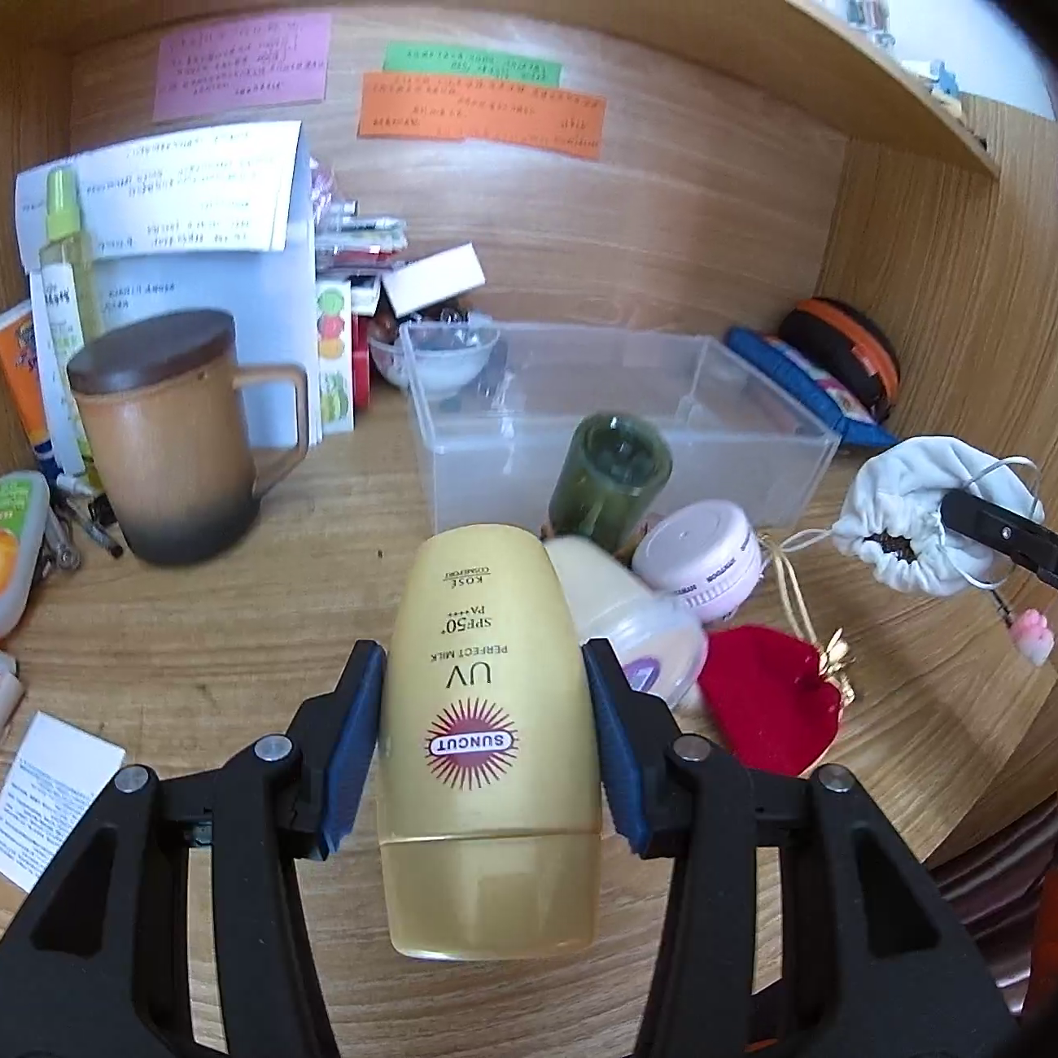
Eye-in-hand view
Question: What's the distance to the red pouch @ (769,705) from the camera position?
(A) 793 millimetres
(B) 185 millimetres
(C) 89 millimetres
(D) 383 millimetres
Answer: (B) 185 millimetres

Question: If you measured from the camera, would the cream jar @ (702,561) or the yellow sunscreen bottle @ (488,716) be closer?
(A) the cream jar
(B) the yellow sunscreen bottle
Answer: (B) the yellow sunscreen bottle

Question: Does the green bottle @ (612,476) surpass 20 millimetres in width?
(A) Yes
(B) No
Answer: (A) Yes

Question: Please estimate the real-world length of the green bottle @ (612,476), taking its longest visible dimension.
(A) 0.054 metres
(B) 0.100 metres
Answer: (A) 0.054 metres

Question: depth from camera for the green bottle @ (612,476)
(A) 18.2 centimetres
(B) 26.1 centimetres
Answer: (A) 18.2 centimetres

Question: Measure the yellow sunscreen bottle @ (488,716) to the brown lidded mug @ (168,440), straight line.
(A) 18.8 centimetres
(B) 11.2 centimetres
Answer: (A) 18.8 centimetres

